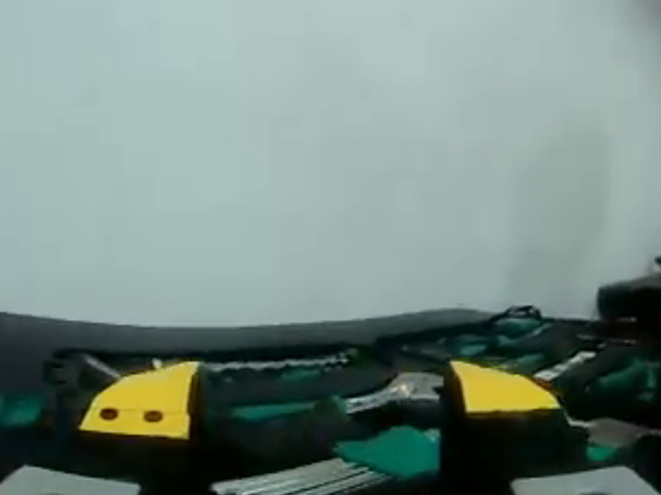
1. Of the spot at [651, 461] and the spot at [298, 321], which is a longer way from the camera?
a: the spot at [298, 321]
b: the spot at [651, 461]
a: the spot at [298, 321]
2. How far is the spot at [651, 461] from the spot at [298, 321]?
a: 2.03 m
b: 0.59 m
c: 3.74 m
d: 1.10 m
b: 0.59 m
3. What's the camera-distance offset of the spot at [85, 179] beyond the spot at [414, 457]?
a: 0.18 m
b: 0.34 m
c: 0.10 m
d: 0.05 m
b: 0.34 m
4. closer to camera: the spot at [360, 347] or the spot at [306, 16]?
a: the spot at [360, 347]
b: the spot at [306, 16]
a: the spot at [360, 347]
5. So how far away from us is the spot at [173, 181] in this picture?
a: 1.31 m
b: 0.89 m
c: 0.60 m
c: 0.60 m
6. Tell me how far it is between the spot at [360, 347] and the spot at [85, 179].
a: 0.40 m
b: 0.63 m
a: 0.40 m
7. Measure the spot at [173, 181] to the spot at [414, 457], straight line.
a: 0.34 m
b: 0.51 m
b: 0.51 m
